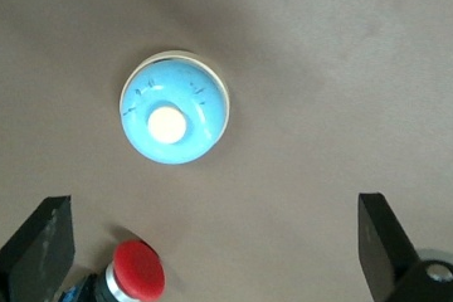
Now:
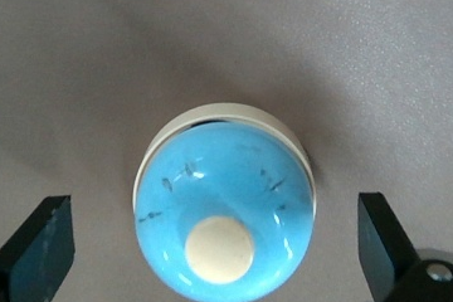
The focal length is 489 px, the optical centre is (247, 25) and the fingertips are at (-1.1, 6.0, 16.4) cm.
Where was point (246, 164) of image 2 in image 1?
[182, 80]
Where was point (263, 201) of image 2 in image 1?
[191, 99]
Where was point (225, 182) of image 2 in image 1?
[170, 90]
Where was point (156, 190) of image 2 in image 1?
[133, 96]
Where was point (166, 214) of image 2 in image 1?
[138, 108]
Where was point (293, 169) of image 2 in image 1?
[211, 84]
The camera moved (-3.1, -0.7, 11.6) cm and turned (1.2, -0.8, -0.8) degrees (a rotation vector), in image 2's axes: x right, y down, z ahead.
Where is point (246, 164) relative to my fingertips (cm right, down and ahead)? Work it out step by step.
In image 1: (182, 80)
Lens distortion: small
With the camera's turn undone = (182, 80) rotated by (-1.2, 0.8, 0.8) degrees = (188, 89)
Shift in y = 89 - 164 = -75 px
Pixels from centre = 89 - 25 = 64 px
Depth = (focal length · move down - pixels from centre · move ahead) / shift = (489 · (-0.7) - 64 · 11.6) / (-75) = (-342.3 - 742.4) / (-75) = -1084.7 / (-75) = 14.5 cm
Right of the camera = (x - centre x) · depth / focal length = (246 - 247) · 14.5 / 489 = 0.0 cm
Down from the camera = (y - centre y) · depth / focal length = (164 - 25) · 14.5 / 489 = 4.1 cm
From the fingertips = (right, down, depth) - fingertips = (0.0, 4.1, 14.5) - (-1.1, 6.0, 16.4) = (1.1, -1.9, -1.9) cm
Between the fingers? no
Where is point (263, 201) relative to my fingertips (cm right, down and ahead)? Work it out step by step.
In image 1: (191, 99)
Lens distortion: small
With the camera's turn undone = (191, 99) rotated by (-1.2, 0.8, 0.8) degrees = (197, 109)
Shift in y = 109 - 201 = -92 px
Pixels from centre = 109 - 25 = 84 px
Depth = (focal length · move down - pixels from centre · move ahead) / shift = (489 · (-0.7) - 84 · 11.6) / (-92) = (-342.3 - 974.4) / (-92) = -1316.7 / (-92) = 14.3 cm
Right of the camera = (x - centre x) · depth / focal length = (263 - 247) · 14.3 / 489 = 0.5 cm
Down from the camera = (y - centre y) · depth / focal length = (201 - 25) · 14.3 / 489 = 5.1 cm
From the fingertips = (right, down, depth) - fingertips = (0.5, 5.1, 14.3) - (-1.1, 6.0, 16.4) = (1.6, -0.9, -2.1) cm
Between the fingers? maybe
